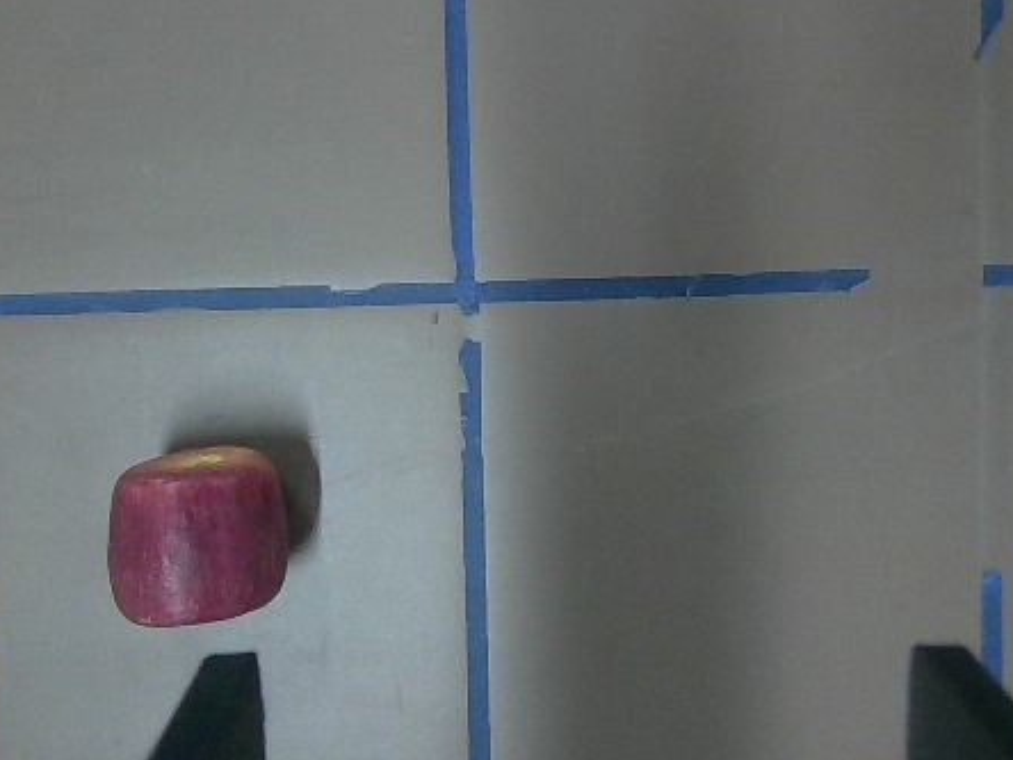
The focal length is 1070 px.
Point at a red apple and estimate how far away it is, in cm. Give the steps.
Location: (199, 516)
Endpoints: (108, 547), (287, 525)
Apparent size = √((287 − 108)² + (547 − 525)²) = 180 px
Real size ≈ 7.3 cm
Distance = focal length × real size ÷ apparent size = 1070 × 7.3 ÷ 180 = 43.4 cm
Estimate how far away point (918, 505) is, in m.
0.49
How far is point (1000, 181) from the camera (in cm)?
48.1
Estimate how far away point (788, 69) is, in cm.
47.9
